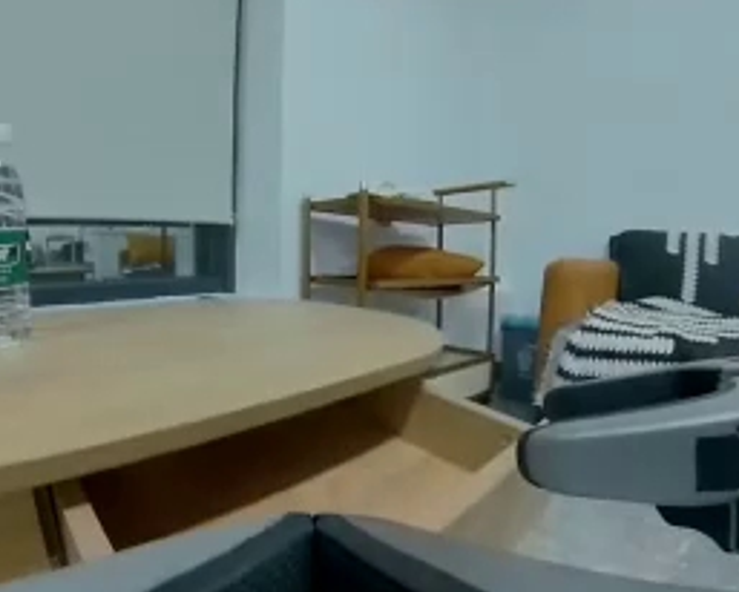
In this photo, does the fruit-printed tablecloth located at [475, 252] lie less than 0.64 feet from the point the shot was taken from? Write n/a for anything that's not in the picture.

n/a

